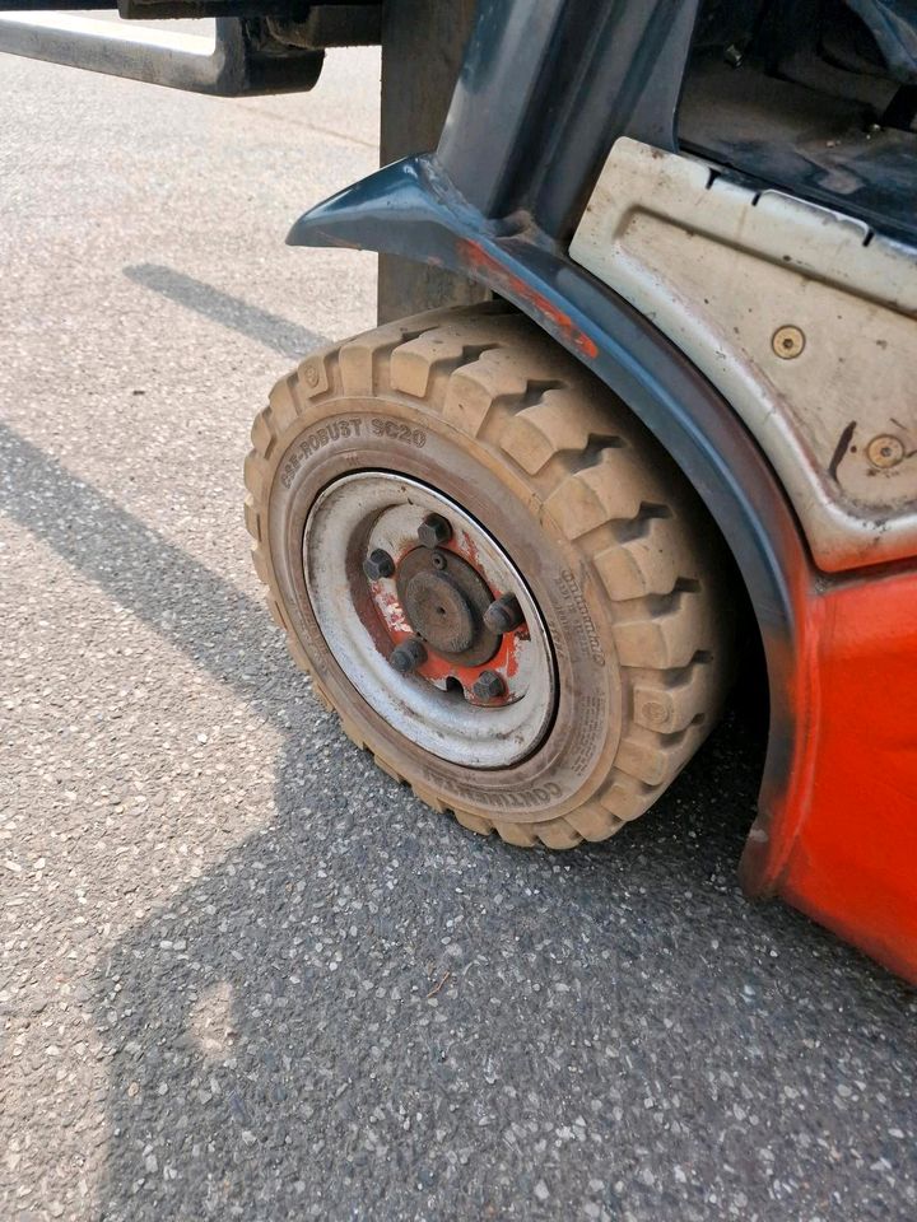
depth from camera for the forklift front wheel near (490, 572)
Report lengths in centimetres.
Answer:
Approximately 133.1 cm
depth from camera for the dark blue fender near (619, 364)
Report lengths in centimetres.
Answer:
Approximately 112.0 cm
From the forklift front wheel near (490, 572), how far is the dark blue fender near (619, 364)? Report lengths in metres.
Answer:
Approximately 0.272 m
